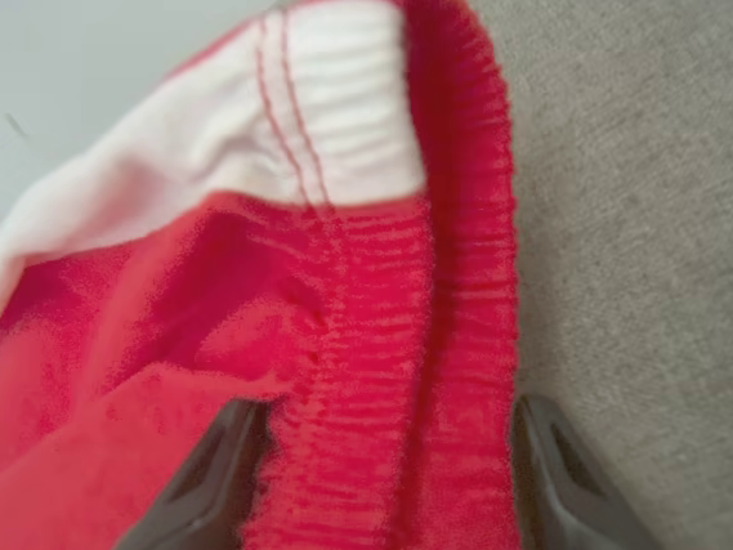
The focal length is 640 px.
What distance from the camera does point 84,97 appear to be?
17.10 inches

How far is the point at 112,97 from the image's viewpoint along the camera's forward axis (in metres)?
0.43

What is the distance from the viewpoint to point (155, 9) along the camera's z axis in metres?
0.40

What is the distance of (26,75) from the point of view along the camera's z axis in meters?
0.42

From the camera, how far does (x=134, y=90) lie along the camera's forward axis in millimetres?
434

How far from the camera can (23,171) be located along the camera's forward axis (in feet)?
1.53

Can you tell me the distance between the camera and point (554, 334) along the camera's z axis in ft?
0.33
